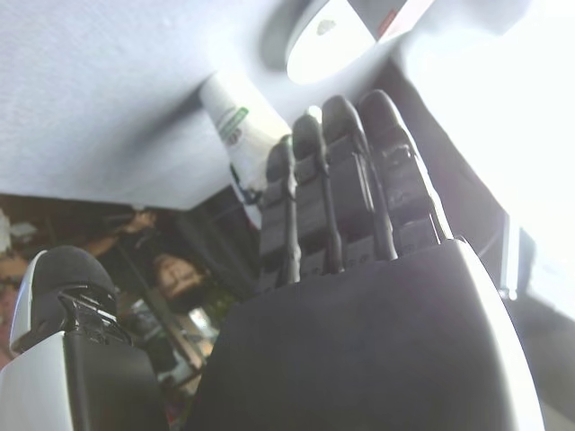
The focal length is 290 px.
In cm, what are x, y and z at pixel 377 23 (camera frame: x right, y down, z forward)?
(5.0, -14.6, 20.9)

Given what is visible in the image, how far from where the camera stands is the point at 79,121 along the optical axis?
26.4 centimetres

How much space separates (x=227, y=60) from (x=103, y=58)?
0.13 meters

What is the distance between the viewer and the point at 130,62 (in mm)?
239

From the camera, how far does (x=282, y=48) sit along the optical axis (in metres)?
0.36

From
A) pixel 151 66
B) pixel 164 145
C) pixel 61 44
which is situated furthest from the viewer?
pixel 164 145

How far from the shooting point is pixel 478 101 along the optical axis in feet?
1.82

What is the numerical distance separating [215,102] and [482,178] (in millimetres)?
543

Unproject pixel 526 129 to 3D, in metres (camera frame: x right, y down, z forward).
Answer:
(0.380, -0.173, 0.510)

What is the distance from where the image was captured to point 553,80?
0.45 meters

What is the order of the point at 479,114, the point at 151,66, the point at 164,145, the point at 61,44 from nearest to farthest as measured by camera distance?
the point at 61,44 → the point at 151,66 → the point at 164,145 → the point at 479,114

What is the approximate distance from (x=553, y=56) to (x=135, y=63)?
566 millimetres

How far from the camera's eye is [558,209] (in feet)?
1.71

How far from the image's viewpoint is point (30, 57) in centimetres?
18.3

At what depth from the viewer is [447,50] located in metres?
0.56

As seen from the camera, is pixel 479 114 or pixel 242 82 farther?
pixel 479 114

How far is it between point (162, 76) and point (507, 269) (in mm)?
607

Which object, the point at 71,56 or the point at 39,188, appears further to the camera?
the point at 39,188

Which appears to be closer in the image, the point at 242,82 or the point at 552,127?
the point at 242,82

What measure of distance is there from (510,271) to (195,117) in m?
0.58

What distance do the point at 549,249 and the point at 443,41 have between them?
17.35 inches

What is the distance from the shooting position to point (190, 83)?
31.6 cm

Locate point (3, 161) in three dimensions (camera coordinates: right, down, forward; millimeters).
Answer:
(-263, -59, 248)
